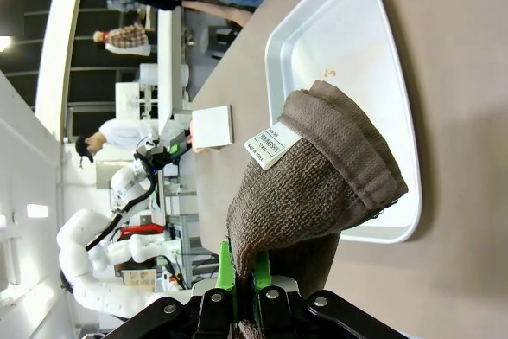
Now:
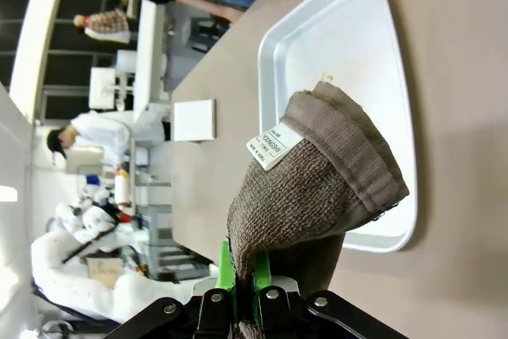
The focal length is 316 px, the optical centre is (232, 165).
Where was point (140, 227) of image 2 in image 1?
[172, 236]
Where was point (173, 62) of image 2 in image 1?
[195, 72]
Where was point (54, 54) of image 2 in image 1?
[77, 72]
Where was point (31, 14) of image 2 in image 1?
[50, 33]
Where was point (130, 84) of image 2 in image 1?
[154, 96]
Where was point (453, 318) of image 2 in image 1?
[466, 311]
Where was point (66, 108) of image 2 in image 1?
[93, 123]
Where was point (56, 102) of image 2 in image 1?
[82, 118]
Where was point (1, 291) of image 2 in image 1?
[37, 306]
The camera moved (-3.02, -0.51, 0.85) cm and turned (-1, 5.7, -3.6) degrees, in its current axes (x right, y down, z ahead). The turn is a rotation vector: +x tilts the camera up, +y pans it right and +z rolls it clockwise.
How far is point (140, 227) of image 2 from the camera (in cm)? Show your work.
Same point in image 1: (172, 236)
Lens distortion: small
With the camera's turn undone = (172, 236) rotated by (1, -5.7, 3.6) degrees = (135, 227)
Parallax in x = 135 − 140 = -5 px, too small to triangulate
Estimated depth ≈ 260.6 cm
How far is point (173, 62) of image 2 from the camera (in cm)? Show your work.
Same point in image 1: (195, 72)
Lens distortion: too large to triangulate
Estimated depth ≈ 364.2 cm
